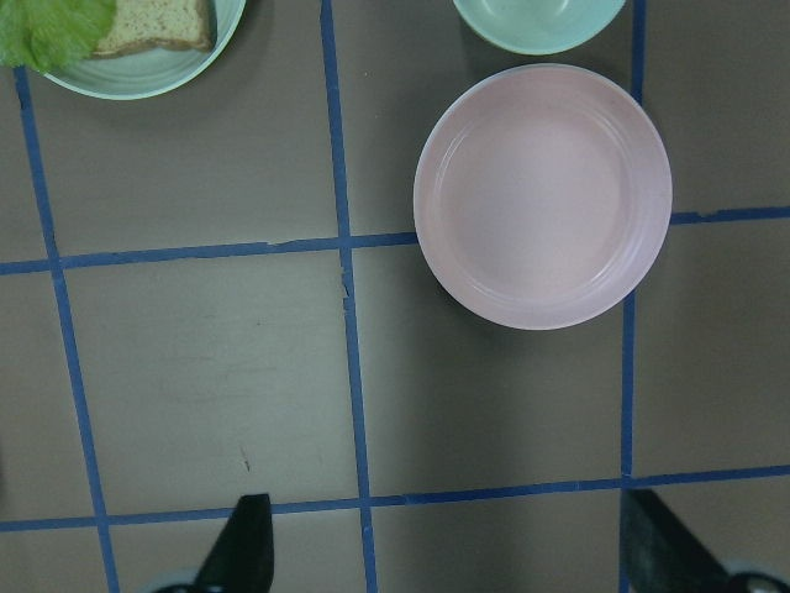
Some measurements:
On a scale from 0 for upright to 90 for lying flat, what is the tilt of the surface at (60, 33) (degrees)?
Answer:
Approx. 80°
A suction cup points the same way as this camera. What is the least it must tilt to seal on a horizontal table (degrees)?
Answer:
Approx. 11°
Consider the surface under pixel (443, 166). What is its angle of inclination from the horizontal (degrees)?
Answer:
Approx. 27°
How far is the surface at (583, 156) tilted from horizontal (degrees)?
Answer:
Approx. 5°
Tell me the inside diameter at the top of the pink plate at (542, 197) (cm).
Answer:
Approx. 19.3cm
